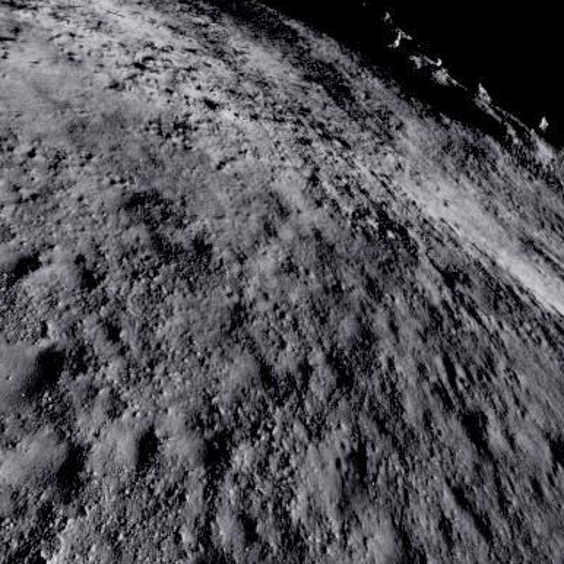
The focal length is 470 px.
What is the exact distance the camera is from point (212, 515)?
6589 mm

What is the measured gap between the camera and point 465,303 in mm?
17539

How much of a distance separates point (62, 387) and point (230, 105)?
18.6 metres

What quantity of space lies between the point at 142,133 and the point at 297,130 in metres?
13.6

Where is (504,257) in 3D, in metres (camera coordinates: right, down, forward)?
(13.96, -1.31, 29.96)

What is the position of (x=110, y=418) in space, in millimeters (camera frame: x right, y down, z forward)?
(-2684, 2155, 7038)

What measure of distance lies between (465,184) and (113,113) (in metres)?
41.9

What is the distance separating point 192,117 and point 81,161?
7277 mm

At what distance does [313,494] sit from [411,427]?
11.5ft

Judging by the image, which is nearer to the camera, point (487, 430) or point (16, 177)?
point (16, 177)

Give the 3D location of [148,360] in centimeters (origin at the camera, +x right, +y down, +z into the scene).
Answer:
(-241, 144, 825)

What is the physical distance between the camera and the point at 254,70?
39.9 metres

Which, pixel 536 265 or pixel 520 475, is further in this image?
pixel 536 265

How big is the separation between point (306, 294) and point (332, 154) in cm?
1642

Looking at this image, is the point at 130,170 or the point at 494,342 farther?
the point at 494,342

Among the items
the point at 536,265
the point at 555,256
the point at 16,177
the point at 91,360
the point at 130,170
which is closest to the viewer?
the point at 91,360

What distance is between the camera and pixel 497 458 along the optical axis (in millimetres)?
10747

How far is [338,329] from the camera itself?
11922mm

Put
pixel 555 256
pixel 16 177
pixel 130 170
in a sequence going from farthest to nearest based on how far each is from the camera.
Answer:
pixel 555 256, pixel 130 170, pixel 16 177

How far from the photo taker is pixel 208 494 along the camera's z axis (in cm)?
680

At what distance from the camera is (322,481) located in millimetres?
7975

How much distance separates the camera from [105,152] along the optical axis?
13.0 metres

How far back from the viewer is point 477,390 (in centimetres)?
1271
